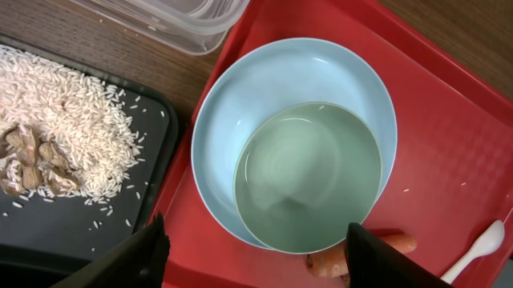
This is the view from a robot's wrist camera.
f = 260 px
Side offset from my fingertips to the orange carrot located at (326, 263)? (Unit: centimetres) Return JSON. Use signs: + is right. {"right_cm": 6.3}
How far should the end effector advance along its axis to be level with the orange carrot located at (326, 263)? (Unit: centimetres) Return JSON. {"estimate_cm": 9.2}
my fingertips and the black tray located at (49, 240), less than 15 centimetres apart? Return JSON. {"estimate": false}
